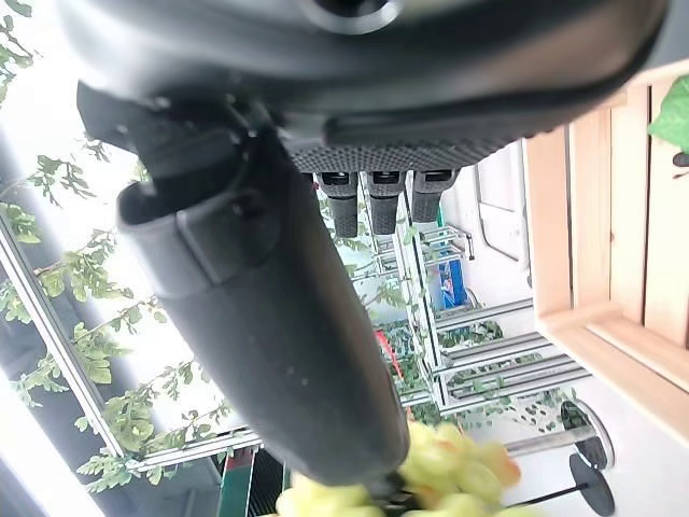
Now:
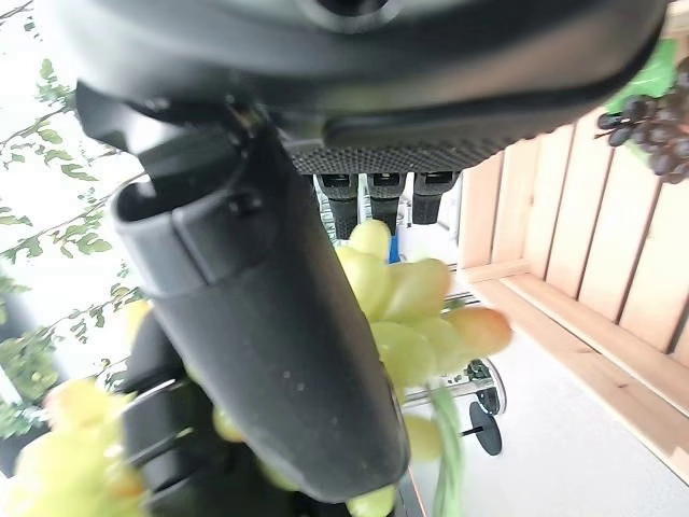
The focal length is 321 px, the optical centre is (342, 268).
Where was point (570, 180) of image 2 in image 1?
[654, 215]
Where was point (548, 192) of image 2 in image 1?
[630, 228]
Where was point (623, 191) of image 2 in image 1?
out of view
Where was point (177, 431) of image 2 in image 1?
out of view
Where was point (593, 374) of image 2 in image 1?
out of view
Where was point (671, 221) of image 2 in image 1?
out of view
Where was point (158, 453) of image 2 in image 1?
out of view
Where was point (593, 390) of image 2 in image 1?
out of view
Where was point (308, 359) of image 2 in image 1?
on the gripper
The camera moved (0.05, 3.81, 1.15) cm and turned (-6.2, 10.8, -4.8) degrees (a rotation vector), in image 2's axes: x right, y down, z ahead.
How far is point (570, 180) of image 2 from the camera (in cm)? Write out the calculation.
Same point in image 1: (654, 215)
Lens distortion: small
Without the rotation = (654, 215) rotated by (6.2, -10.8, 4.8) degrees = (562, 210)
Parallax in y = 210 - 180 = 30 px
Pixels from centre = 210 - 268 = -58 px
Depth = (focal length * move down - pixels from centre * move ahead) / parallax = (321 * 3.81 - (-58) * 1.15) / 30 = (1223.01 - (-66.7)) / 30 = 1289.71 / 30 = 43.0 cm
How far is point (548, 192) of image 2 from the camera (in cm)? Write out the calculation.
Same point in image 1: (630, 228)
Lens distortion: small
Without the rotation = (630, 228) rotated by (6.2, -10.8, 4.8) degrees = (542, 219)
Parallax in y = 219 - 192 = 27 px
Pixels from centre = 219 - 268 = -49 px
Depth = (focal length * move down - pixels from centre * move ahead) / parallax = (321 * 3.81 - (-49) * 1.15) / 27 = (1223.01 - (-56.35)) / 27 = 1279.36 / 27 = 47.4 cm
